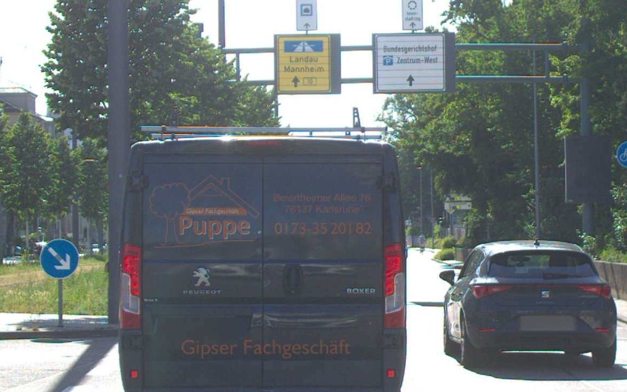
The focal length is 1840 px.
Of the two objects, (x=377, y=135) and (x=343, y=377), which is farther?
(x=377, y=135)

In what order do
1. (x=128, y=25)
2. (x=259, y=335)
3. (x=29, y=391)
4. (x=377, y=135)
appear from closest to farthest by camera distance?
(x=259, y=335) < (x=377, y=135) < (x=29, y=391) < (x=128, y=25)

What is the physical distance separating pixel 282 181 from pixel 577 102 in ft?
156

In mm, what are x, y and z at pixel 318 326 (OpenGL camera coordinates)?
(31, -879, -12475)

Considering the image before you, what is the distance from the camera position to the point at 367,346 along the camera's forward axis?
12.5 metres

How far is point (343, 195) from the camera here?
41.1ft

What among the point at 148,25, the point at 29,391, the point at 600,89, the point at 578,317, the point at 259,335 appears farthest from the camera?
the point at 600,89

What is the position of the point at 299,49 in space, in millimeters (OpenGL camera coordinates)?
(-398, 4114, -52279)

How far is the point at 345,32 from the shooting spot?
5235 cm

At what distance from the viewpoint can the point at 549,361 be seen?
858 inches

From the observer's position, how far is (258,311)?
1243 centimetres

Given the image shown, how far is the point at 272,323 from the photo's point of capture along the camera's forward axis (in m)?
12.5

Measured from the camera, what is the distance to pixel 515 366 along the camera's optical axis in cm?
2073

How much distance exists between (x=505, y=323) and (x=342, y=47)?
3288cm

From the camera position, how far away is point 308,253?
1249 cm

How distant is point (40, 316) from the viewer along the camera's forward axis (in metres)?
31.5

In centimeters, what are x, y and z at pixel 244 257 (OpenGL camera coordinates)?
(-47, -41, -1248)

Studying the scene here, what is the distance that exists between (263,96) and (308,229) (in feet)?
148

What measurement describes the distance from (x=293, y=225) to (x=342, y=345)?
0.87m

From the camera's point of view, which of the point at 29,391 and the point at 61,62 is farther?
the point at 61,62

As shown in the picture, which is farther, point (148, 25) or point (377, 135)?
point (148, 25)

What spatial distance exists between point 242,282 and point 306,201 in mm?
697

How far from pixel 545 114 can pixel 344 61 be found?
63.7ft
